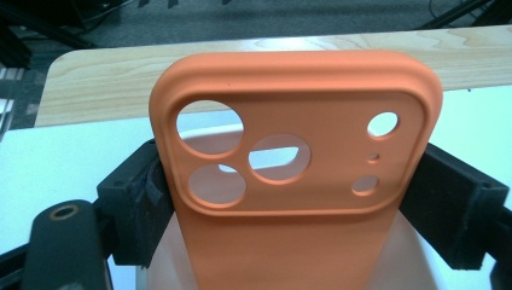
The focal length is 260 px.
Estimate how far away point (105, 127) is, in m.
0.210
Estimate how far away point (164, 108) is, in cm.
6.7
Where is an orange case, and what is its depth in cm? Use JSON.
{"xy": [319, 228], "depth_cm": 8.9}
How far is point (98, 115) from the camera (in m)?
0.236
